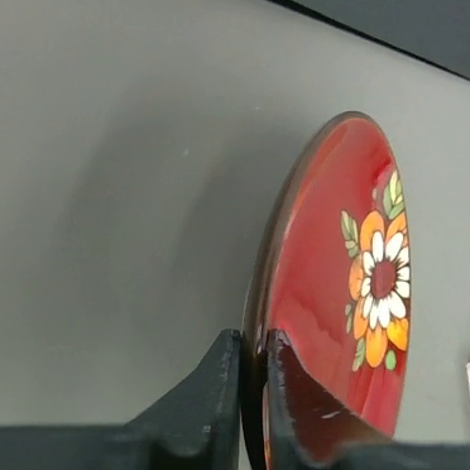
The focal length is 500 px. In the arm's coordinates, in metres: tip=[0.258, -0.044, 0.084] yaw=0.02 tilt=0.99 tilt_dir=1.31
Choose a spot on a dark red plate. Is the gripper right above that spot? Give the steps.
Dark red plate: at (329, 287)
Going straight down, the gripper lands at: (195, 333)
Error right in the image ≈ 0.035 m
Error up in the image ≈ 0.018 m
Image right, in the arm's axes = (cos(yaw), sin(yaw)) = (cos(0.02), sin(0.02)) = (1.000, 0.020)
Image up, in the arm's axes = (-sin(yaw), cos(yaw)) = (-0.020, 1.000)
Move = error right * image right + error up * image up = 0.035 * (1.000, 0.020) + 0.018 * (-0.020, 1.000) = (0.035, 0.019) m
New position = tip + move = (0.258, -0.044) + (0.035, 0.019) = (0.293, -0.025) m
Length of the move = sqrt(0.035^2 + 0.019^2) = 0.040 m
Lined up (within 0.02 m)? 0.040 >= 0.02, so no
